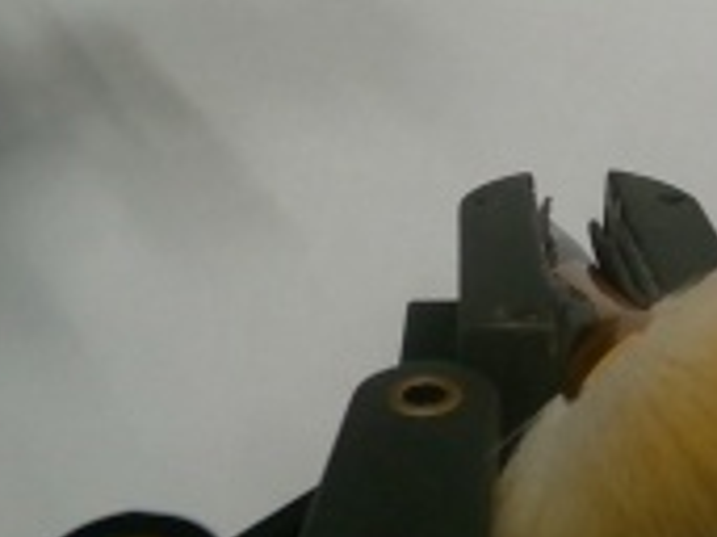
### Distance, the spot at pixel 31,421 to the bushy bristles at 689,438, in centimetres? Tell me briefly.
Roughly 25.6 centimeters.

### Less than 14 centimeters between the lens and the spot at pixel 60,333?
Nope

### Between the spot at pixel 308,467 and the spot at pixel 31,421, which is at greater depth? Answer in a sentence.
The spot at pixel 31,421 is further.

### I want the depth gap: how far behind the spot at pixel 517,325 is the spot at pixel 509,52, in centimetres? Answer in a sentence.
It's 23.9 centimeters deeper.

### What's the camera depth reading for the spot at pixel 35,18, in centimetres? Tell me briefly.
Around 42.5 centimeters.

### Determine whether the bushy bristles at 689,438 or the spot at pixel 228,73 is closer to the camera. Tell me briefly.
The bushy bristles at 689,438, by the look of it.

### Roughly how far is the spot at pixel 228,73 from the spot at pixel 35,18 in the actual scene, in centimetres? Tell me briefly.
roughly 11.8 centimeters

